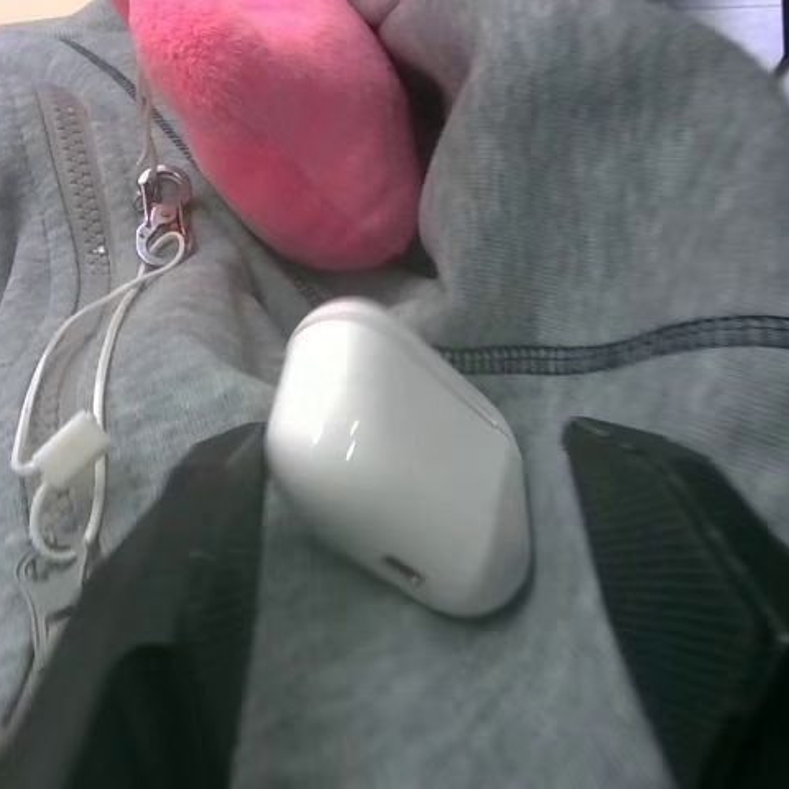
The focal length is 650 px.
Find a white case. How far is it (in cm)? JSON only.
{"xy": [398, 454], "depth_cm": 9.4}
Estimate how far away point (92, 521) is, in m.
0.099
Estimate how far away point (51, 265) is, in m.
0.140
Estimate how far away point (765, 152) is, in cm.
9.9
